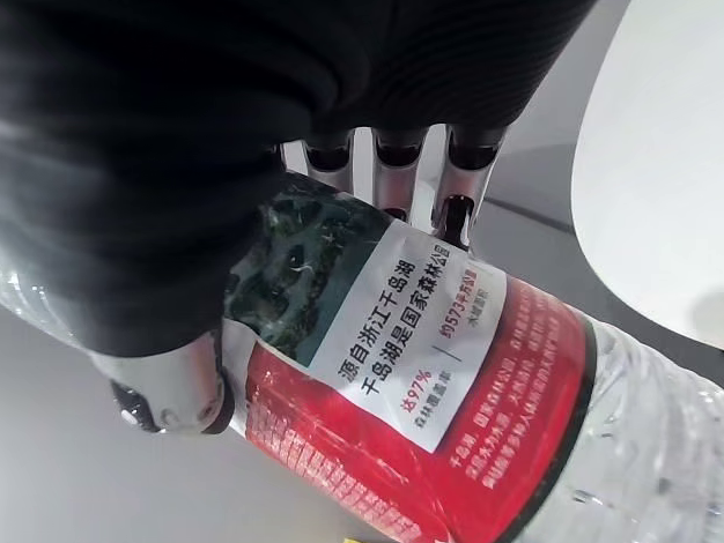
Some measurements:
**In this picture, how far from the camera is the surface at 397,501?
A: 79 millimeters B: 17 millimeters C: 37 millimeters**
A

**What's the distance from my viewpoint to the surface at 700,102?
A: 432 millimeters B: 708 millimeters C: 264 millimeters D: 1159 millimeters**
C

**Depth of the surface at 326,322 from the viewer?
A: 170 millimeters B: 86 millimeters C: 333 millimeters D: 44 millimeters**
B

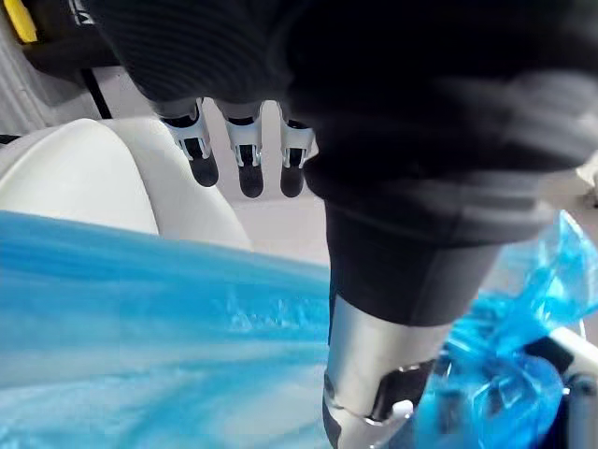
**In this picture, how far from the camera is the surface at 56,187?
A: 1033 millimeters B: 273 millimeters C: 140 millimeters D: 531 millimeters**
D

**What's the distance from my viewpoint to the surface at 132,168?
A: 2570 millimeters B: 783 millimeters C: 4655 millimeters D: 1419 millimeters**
B

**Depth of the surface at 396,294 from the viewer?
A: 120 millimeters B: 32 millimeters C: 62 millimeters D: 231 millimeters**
C

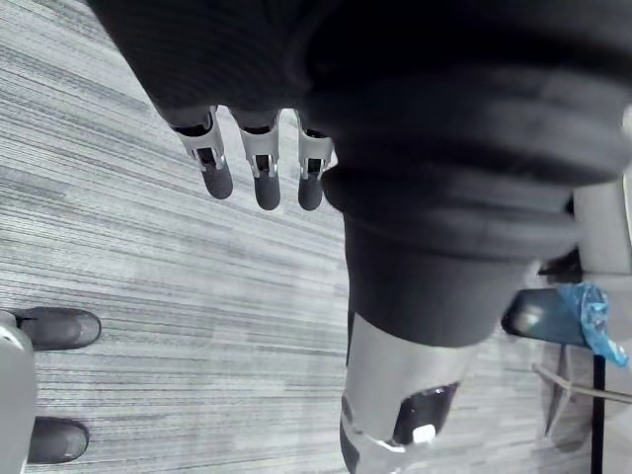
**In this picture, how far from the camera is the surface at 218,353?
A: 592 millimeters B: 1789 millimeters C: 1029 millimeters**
A

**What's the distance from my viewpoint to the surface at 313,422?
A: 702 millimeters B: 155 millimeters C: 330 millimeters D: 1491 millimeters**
A

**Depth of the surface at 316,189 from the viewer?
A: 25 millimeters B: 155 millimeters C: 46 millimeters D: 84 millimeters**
B

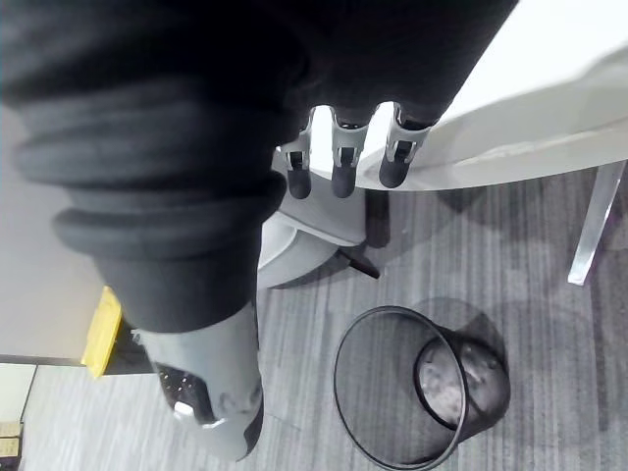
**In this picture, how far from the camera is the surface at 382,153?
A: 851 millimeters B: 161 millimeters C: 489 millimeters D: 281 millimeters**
B

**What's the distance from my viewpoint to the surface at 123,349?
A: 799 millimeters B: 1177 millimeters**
B

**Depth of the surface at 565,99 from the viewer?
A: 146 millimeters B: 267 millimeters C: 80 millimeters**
C

